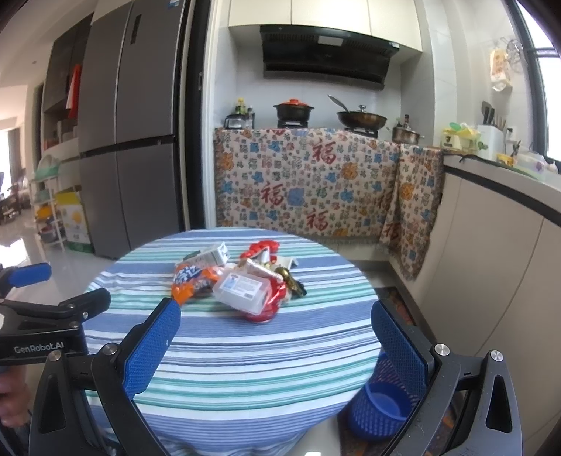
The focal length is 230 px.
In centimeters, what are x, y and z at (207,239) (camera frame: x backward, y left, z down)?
(-68.1, 22.6, 3.6)

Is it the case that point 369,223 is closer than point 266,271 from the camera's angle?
No

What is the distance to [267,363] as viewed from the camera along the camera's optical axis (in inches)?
11.79

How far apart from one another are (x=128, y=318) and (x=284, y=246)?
1.551ft

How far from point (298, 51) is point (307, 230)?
3.970 feet

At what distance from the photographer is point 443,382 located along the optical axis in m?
0.047

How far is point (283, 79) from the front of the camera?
1.433 meters

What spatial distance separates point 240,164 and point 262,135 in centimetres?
18.6

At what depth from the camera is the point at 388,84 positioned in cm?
138.5

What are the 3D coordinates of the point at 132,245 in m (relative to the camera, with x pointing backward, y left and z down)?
(-1.274, 0.982, 0.109)

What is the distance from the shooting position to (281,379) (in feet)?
0.900

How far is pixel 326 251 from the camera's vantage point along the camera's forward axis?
666 millimetres

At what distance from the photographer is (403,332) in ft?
0.257

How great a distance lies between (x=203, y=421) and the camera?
7.71 inches

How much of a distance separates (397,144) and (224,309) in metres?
1.125

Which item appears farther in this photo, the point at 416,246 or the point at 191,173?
the point at 191,173

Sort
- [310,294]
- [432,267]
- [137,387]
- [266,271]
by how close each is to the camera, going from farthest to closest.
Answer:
1. [432,267]
2. [310,294]
3. [266,271]
4. [137,387]

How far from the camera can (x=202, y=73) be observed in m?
0.874

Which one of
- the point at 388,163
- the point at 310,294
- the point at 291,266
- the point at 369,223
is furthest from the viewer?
the point at 369,223

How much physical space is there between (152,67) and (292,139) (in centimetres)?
88.9

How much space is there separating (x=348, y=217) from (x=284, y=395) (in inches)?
41.50

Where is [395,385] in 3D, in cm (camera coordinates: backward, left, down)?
(-56.7, -40.0, 53.4)
